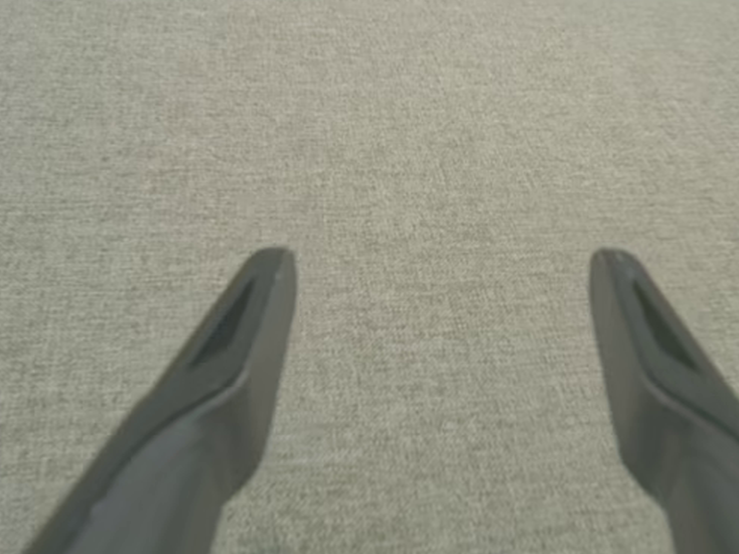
If you measured straight from point (364, 250) to point (461, 36) with a ruler, what would you get?
Somewhere around 5.3 in.
How far from the camera would you say point (507, 74) is?
Estimated at 10.8 in.
Is point (461, 36) nearer the camera than point (364, 250), or is it the reverse?
I'd say point (364, 250).
between point (575, 479) and point (62, 136) which is further from camera
It's point (62, 136).
Range to point (77, 265)?
I'd say 7.5 in.
